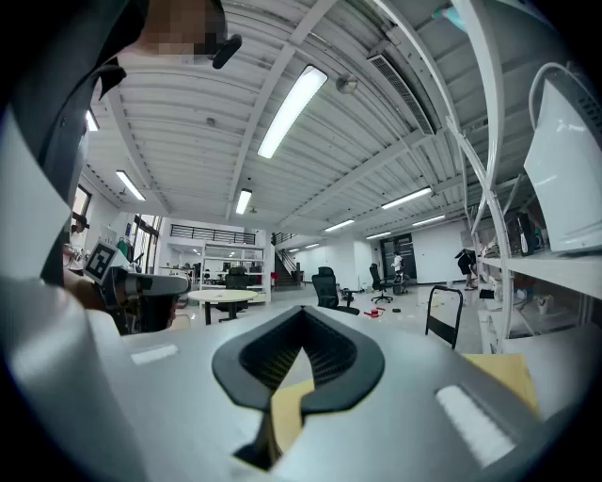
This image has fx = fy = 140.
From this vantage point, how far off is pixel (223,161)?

I'd estimate 82.0 inches.

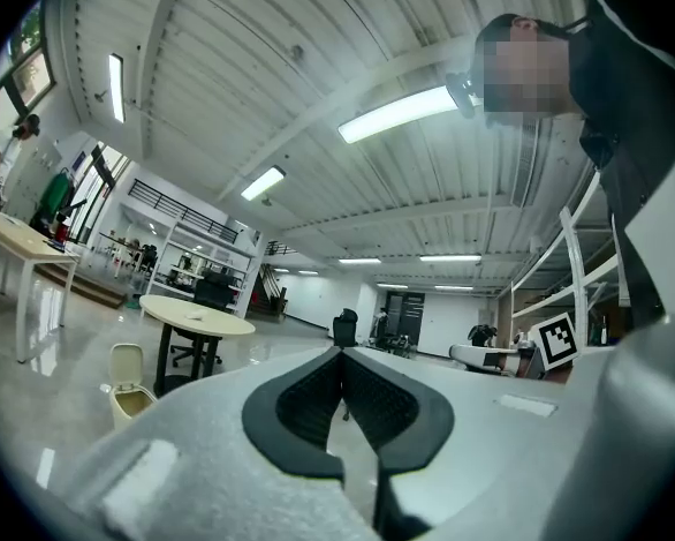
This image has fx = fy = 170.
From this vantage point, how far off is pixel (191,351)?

I'd estimate 62.8 inches.

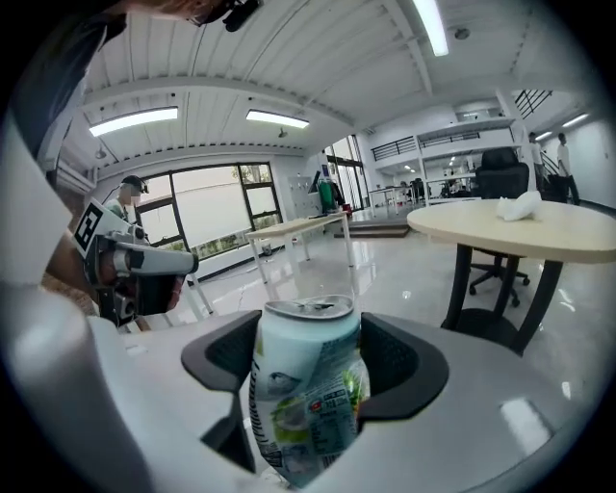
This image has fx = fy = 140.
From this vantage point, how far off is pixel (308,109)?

I'd estimate 81.0 inches.

